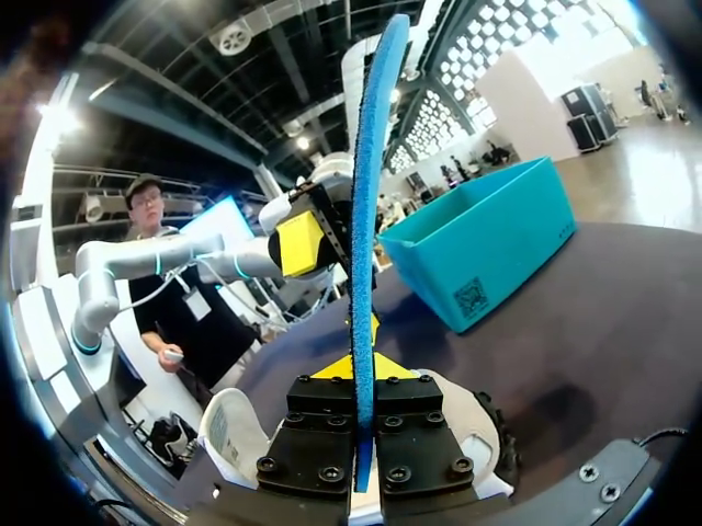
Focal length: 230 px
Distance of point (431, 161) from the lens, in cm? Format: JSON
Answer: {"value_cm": 698.9}
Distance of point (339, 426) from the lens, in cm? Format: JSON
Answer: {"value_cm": 6.2}
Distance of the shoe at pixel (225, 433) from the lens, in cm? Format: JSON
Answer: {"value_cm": 9.8}
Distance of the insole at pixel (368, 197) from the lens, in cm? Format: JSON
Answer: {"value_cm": 6.2}
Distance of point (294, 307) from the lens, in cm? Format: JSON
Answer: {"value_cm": 280.4}
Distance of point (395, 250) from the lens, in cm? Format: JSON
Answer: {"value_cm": 40.3}
